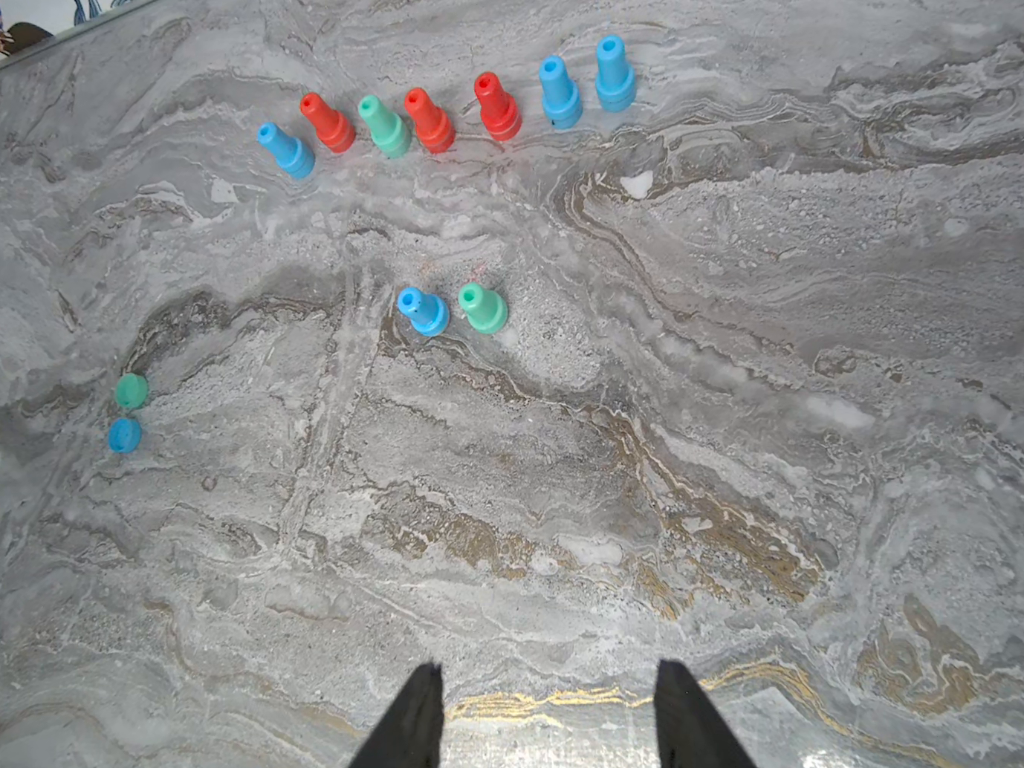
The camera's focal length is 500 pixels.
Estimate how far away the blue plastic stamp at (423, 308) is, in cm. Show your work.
Real size: about 3.4 cm
Opposite edges: (407, 287), (441, 330)
Apparent size = sqrt((441 - 407)^2 + (330 - 287)^2) = 55 px
Depth = focal length * real size / apparent size = 500 * 3.4 / 55 = 30.9 cm
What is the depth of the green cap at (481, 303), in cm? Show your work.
Real size: about 3.4 cm
Opposite edges: (470, 283), (497, 331)
Apparent size = sqrt((497 - 470)^2 + (331 - 283)^2) = 55 px
Depth = focal length * real size / apparent size = 500 * 3.4 / 55 = 30.9 cm
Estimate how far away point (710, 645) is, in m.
0.270
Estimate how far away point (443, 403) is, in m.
0.338
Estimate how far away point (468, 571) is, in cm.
31.2
